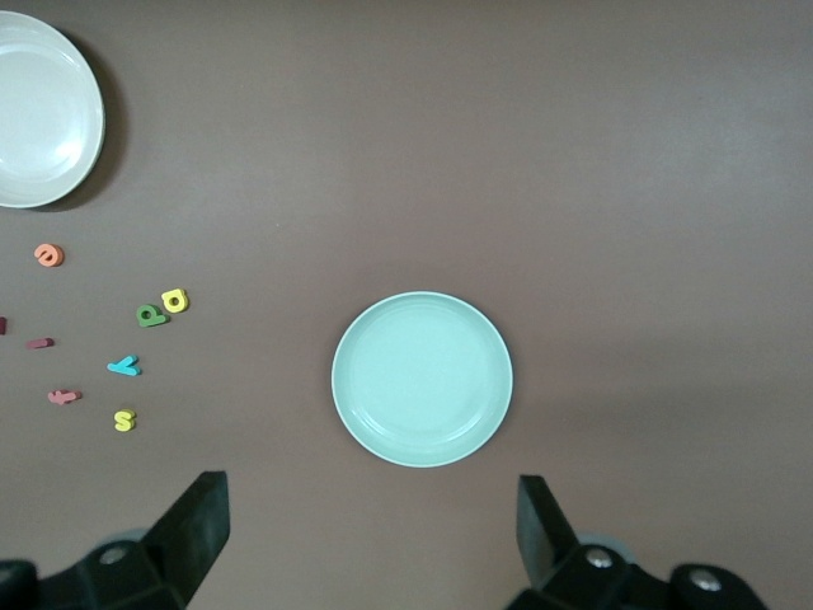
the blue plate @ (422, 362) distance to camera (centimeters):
55
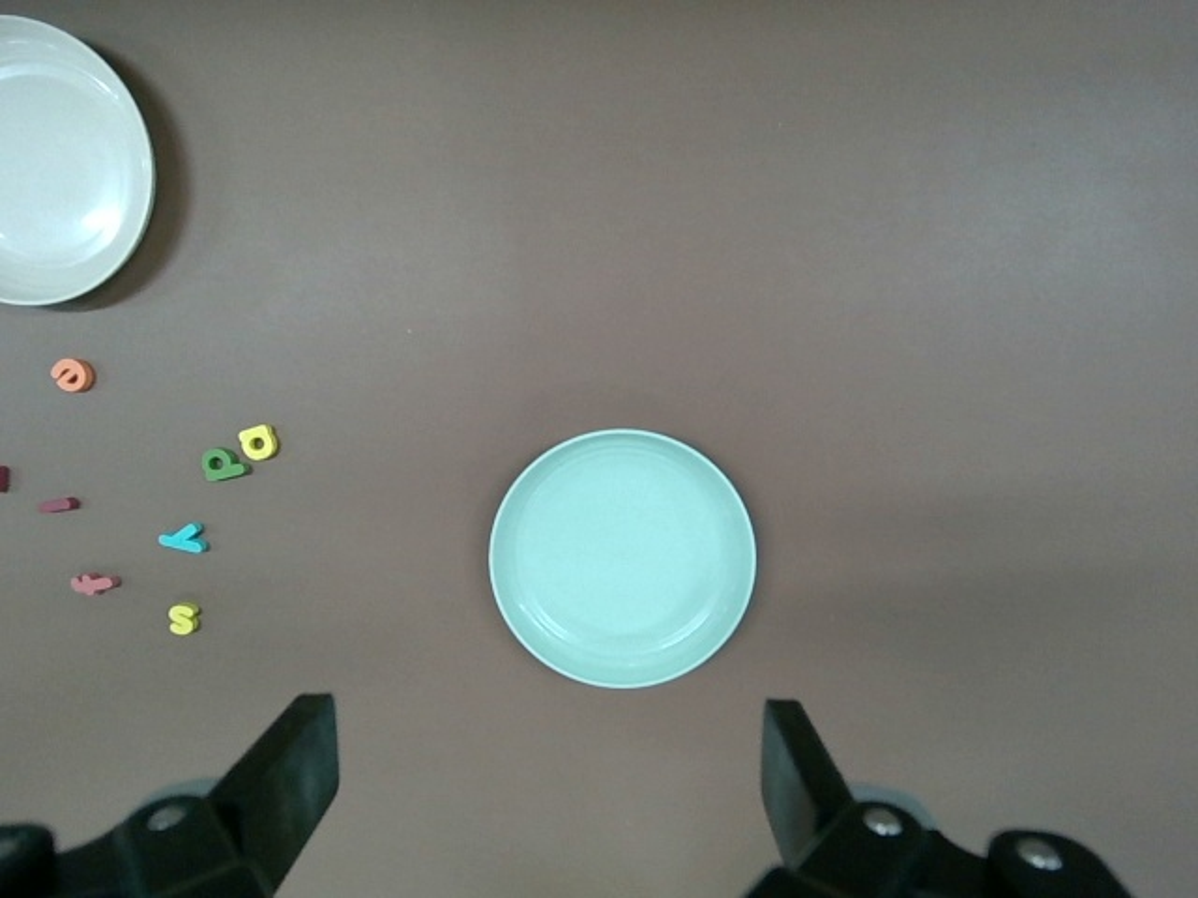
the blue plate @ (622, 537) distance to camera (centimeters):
55
